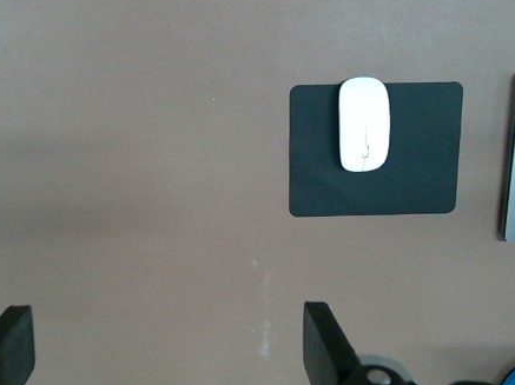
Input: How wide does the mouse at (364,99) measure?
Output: 0.058 m
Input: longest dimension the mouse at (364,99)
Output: 0.110 m
